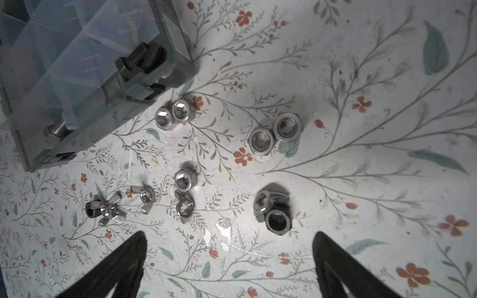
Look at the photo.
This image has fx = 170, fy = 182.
Q1. Tell me: which way should the gripper move sideways to line up with the silver nut at (263, 202), left or right?
A1. right

Q2. Is the robot hand farther left than the dark hex nut at (279, 220)?
A2. yes

Q3. Is a 8 centimetres forward movement of the gripper going to undershoot the dark hex nut at (279, 220) with the fingertips?
A3. no

